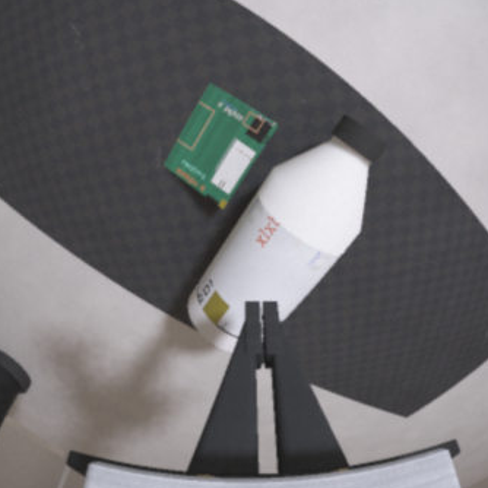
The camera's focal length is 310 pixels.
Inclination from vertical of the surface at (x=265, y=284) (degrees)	80
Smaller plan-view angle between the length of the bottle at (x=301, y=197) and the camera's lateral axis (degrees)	60
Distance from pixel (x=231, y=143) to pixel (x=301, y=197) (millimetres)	64
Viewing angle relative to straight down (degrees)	30
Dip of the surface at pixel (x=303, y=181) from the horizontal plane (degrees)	52
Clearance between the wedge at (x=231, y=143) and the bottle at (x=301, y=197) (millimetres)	13
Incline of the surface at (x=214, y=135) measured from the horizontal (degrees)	15
